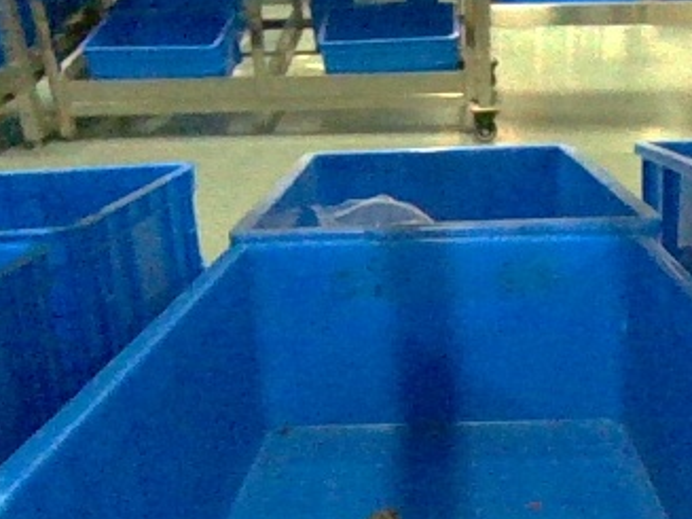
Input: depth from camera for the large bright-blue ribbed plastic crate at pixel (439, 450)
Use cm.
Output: 66.2 centimetres or so.
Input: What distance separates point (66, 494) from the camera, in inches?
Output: It's 14.1 inches away.
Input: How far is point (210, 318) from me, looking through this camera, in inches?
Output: Estimated at 22.8 inches.
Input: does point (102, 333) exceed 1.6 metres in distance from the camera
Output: No
